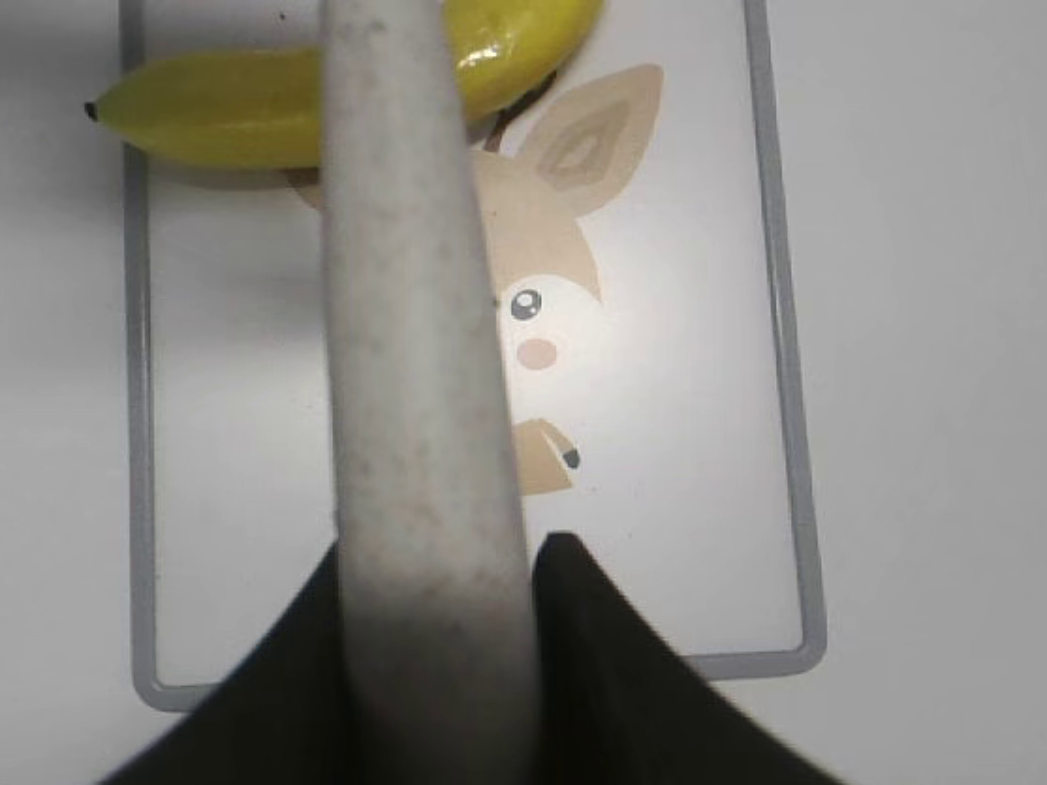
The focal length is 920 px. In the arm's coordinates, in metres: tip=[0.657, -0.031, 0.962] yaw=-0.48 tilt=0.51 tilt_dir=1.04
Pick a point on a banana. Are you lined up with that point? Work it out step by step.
Banana: pixel (213, 107)
Going straight down, the gripper lands at: (460, 609)
Gap right in the picture ≈ -0.068 m
Gap up in the picture ≈ 0.135 m
Picture right, in the arm's axes = (cos(yaw), sin(yaw)) = (cos(-0.48), sin(-0.48)) = (0.887, -0.462)
Picture up, in the arm's axes = (-sin(yaw), cos(yaw)) = (0.462, 0.887)
Move = gap right × picture right + gap up × picture up = -0.068 × (0.887, -0.462) + 0.135 × (0.462, 0.887) = (0.002, 0.151) m
Target = tip + move = (0.657, -0.031) + (0.002, 0.151) = (0.659, 0.120) m
Distance to move = √(0.002² + 0.151²) = 0.151 m
Lined up (within 0.02 m)? 0.151 ≥ 0.02, so no
